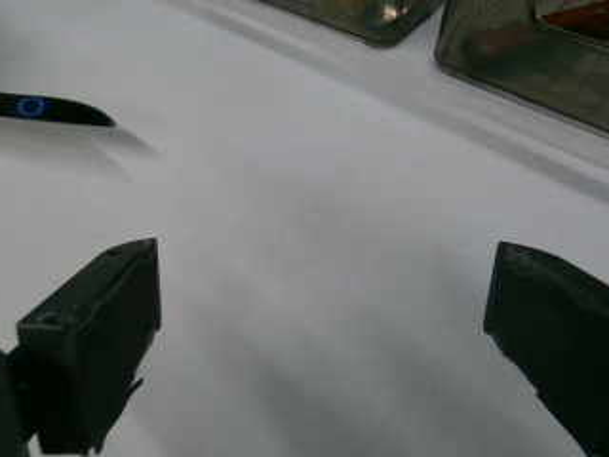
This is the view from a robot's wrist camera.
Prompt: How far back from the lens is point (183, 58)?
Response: Somewhere near 0.214 meters.

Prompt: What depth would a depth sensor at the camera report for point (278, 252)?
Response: It's 0.145 meters away.

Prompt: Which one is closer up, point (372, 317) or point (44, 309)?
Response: Should be point (44, 309).

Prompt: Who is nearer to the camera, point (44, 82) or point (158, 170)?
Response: Point (158, 170) is closer to the camera.

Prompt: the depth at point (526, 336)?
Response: Roughly 0.084 meters from the viewpoint.

